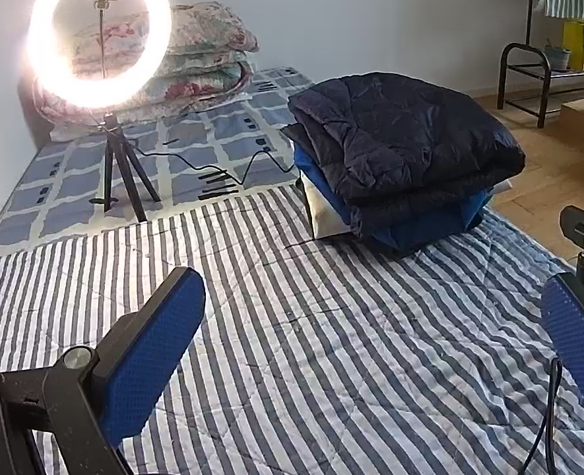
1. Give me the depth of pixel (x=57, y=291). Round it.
58 centimeters
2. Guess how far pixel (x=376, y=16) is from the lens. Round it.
161 centimeters
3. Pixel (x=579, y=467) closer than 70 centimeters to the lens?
Yes
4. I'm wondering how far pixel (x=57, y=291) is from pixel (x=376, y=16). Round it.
168 centimeters
